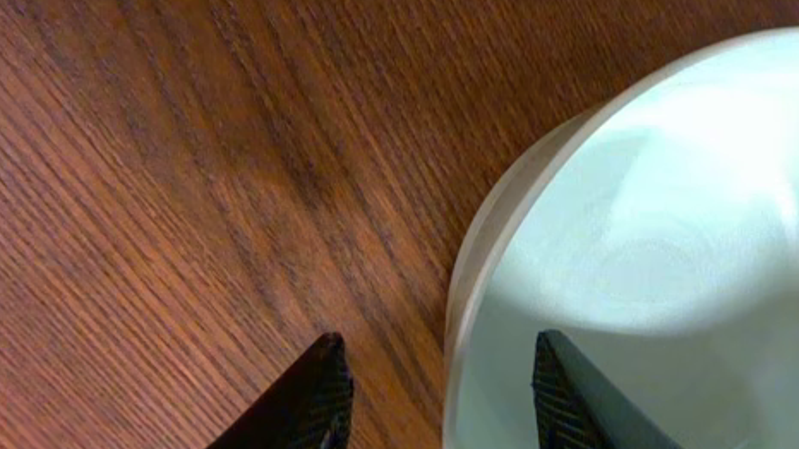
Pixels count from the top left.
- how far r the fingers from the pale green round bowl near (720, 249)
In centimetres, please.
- ~8.6 centimetres
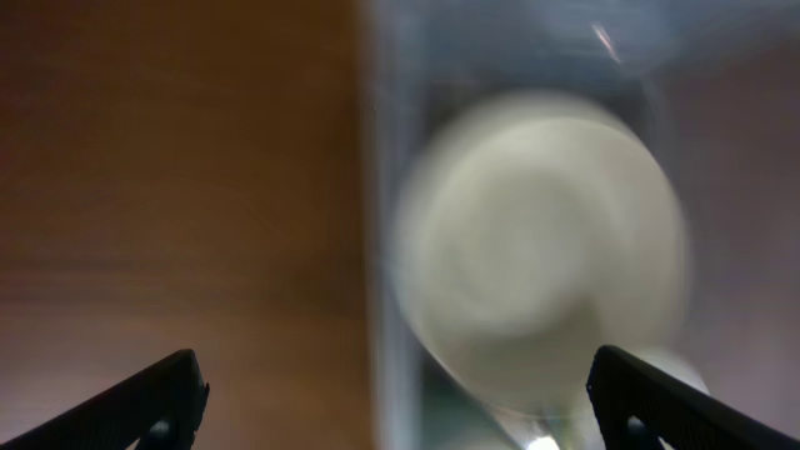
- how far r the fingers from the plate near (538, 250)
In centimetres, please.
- ~24.7 centimetres
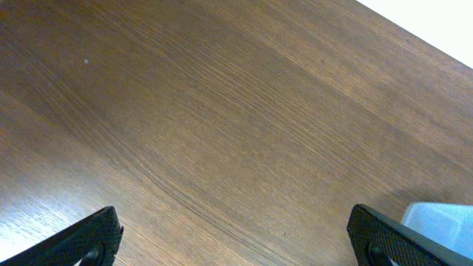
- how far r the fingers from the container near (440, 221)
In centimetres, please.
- ~38.7 centimetres
